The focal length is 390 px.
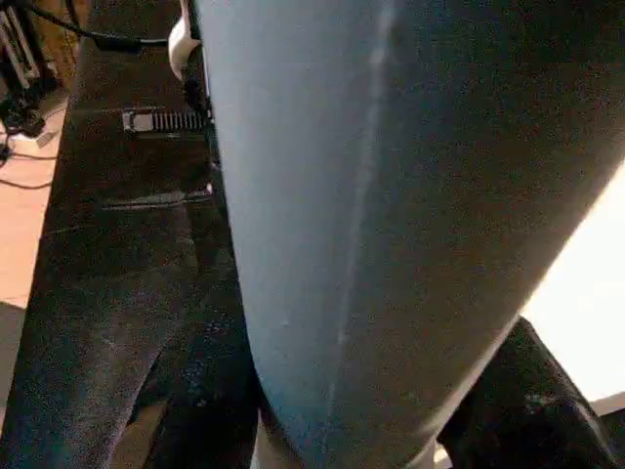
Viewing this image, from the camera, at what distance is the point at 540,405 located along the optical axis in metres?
0.066

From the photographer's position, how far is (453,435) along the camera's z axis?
0.257 feet

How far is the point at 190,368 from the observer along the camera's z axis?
67 millimetres

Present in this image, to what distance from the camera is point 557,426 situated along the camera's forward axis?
0.063 metres

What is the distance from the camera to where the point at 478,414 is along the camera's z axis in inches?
2.89

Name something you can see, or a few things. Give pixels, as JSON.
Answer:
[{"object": "leg", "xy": [392, 195]}]
